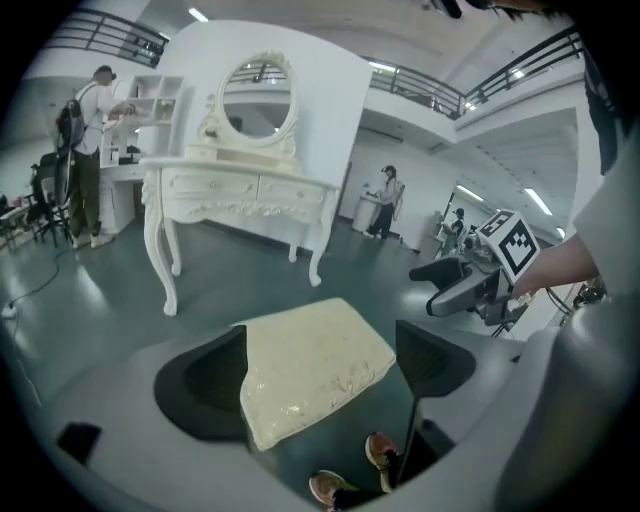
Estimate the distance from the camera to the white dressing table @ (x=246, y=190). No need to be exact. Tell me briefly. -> It's about 0.6 m away.
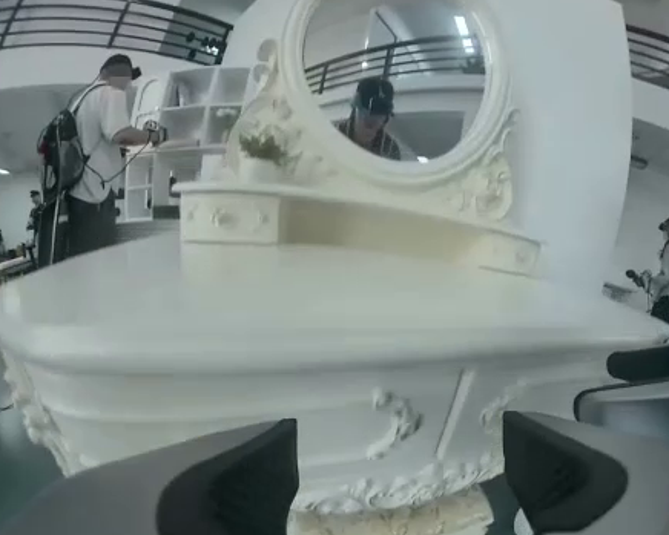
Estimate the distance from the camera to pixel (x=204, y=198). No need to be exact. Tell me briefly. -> It's about 0.4 m away.
